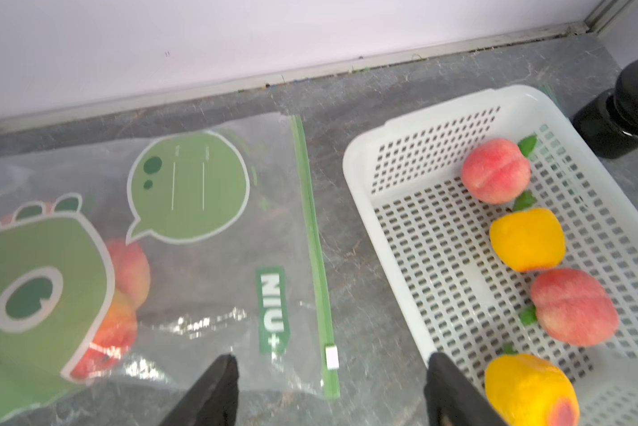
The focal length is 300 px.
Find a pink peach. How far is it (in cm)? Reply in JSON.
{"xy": [497, 168], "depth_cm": 34.7}
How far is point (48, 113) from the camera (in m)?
0.39
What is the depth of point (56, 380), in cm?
24.3
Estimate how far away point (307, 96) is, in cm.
44.2
